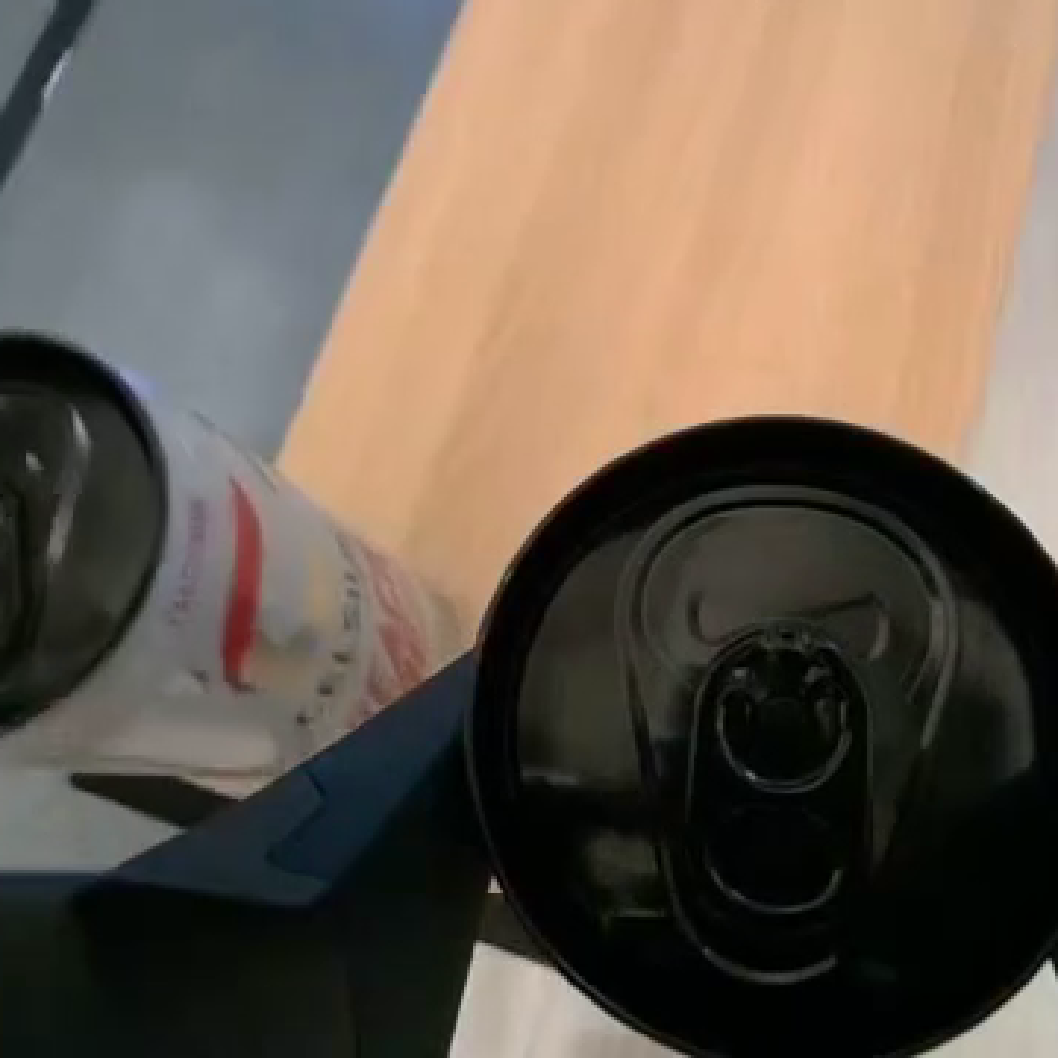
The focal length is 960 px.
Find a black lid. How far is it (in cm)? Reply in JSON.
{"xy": [794, 733], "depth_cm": 7.9}
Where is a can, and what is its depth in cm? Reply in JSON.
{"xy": [63, 592], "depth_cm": 11.8}
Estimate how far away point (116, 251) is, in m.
1.465
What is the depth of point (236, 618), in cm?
13.1
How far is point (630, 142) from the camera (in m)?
0.307
